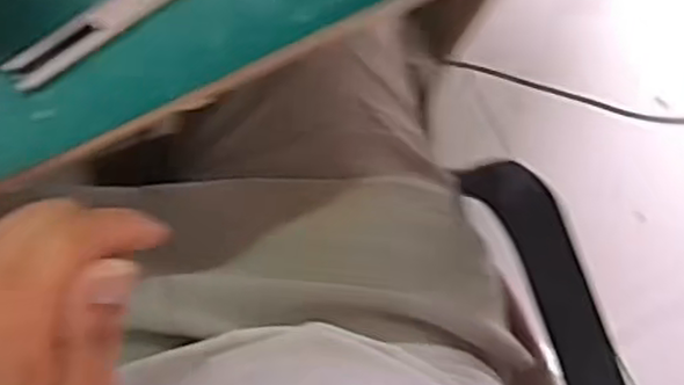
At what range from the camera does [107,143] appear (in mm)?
410

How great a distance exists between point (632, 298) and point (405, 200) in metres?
0.86

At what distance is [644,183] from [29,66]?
1083 millimetres

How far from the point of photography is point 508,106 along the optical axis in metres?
1.28

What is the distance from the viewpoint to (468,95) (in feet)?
4.24

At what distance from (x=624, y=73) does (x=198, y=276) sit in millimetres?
1023

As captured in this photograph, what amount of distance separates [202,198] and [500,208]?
0.21m

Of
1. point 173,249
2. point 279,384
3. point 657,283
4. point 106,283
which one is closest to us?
point 106,283

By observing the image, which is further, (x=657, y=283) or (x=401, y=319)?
(x=657, y=283)

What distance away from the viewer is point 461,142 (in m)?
1.32

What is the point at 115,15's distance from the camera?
410 millimetres

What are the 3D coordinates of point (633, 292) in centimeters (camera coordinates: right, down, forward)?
(45.5, 15.8, 131.8)

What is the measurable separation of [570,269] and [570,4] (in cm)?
92.5

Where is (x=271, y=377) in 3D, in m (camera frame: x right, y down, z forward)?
(-0.040, 0.104, 0.456)

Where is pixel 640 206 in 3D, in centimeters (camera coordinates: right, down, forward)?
(45.9, 2.3, 130.0)

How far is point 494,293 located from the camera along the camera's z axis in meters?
0.63

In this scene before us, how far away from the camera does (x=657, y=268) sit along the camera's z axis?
1.29m

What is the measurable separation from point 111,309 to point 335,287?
25.2 cm

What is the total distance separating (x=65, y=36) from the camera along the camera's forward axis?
402mm

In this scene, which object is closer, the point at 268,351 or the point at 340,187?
the point at 268,351

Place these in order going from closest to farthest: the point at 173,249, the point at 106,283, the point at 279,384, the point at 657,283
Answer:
the point at 106,283 → the point at 279,384 → the point at 173,249 → the point at 657,283

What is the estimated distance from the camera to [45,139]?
40.5cm

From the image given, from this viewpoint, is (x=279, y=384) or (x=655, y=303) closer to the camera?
(x=279, y=384)
